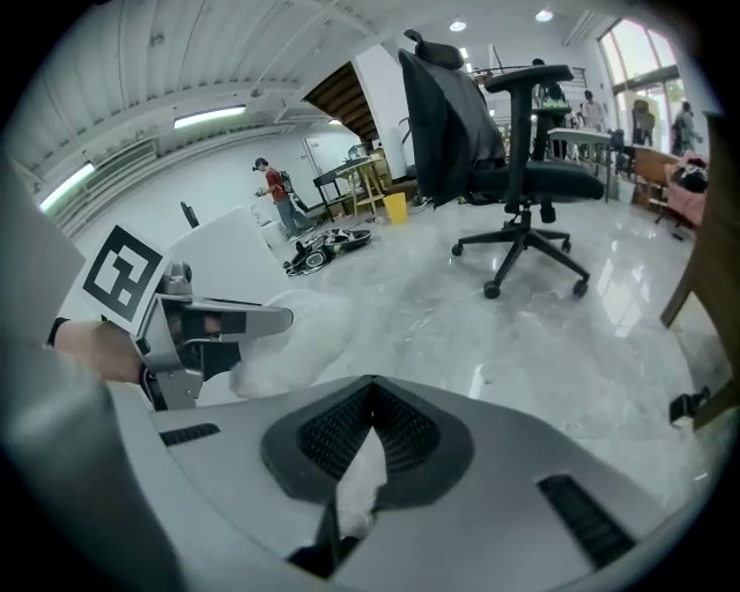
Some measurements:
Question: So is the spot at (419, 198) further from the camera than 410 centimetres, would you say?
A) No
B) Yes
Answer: A) No

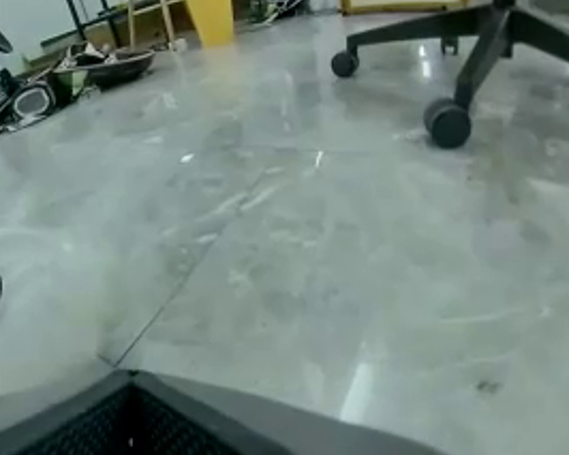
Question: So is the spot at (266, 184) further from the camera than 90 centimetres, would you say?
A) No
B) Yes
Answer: A) No

